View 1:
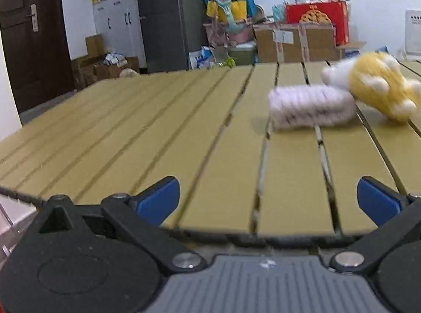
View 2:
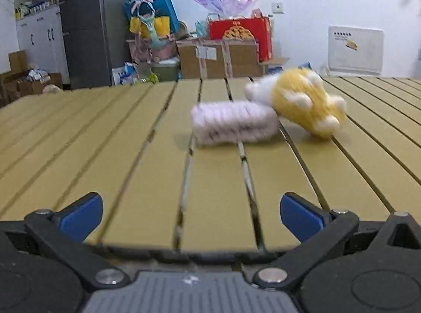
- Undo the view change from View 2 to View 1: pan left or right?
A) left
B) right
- B) right
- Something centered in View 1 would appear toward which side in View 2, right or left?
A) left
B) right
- A) left
